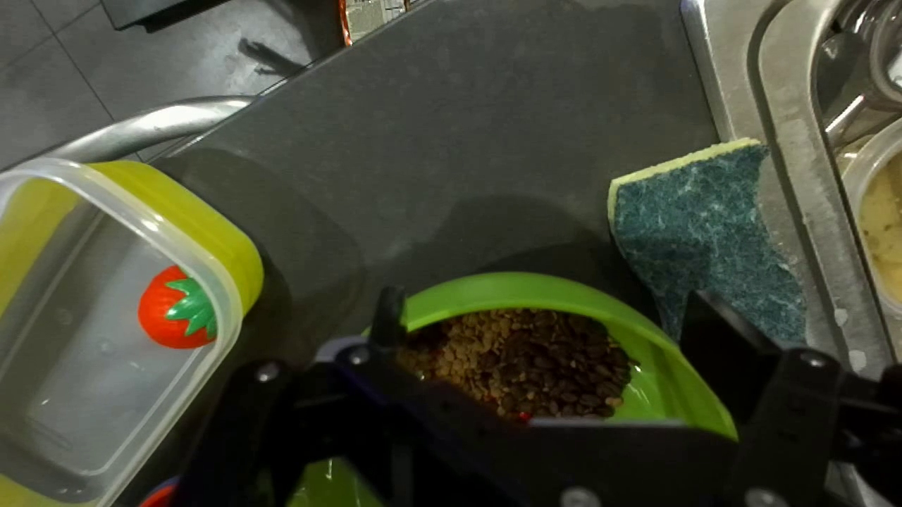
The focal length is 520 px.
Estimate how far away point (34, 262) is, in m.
0.267
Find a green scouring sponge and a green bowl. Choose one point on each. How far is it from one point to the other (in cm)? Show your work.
Green scouring sponge: at (687, 226), depth ≈ 24.3 cm
Green bowl: at (668, 393), depth ≈ 23.5 cm
Gap across the image ≈ 7.7 cm
Depth gap = 24.3 - 23.5 = 0.8 cm
Distance = √(gap across the image² + depth gap²) = √(7.7² + 0.8²) = 7.7 cm
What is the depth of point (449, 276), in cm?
27.5
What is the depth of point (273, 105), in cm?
25.3
